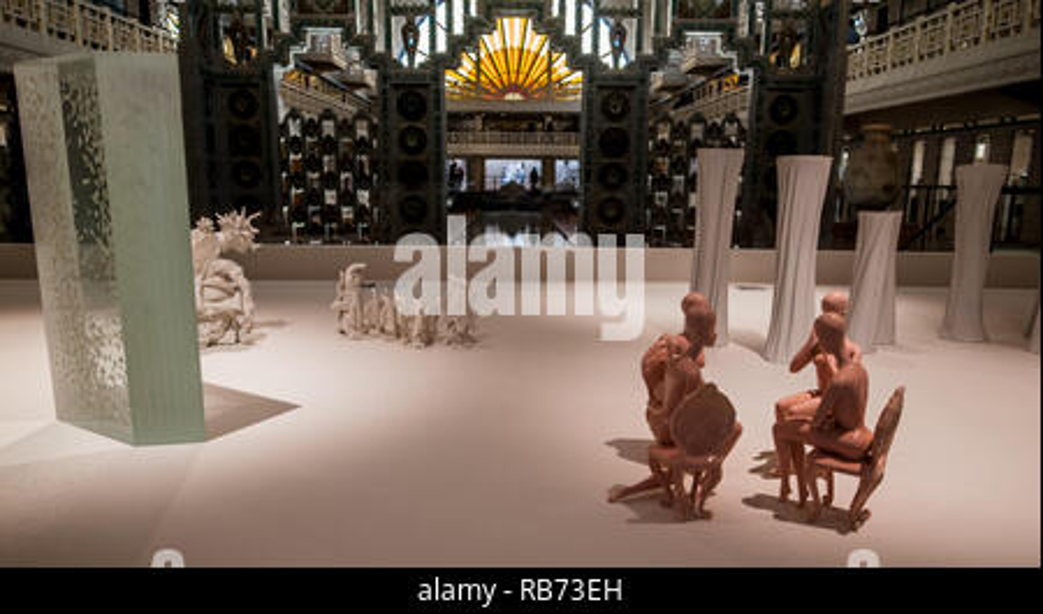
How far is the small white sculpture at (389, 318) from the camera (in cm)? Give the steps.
Edge pixels: (387, 293), (391, 338)
Physical span ~ 36.0 cm
Span in pixels = sqrt((391 - 387)**2 + (338 - 293)**2) = 45 px
Focal length ~ 700 px
Depth = focal length * physical span / span in pixels = 700 * 36.0 / 45 = 560.0 cm
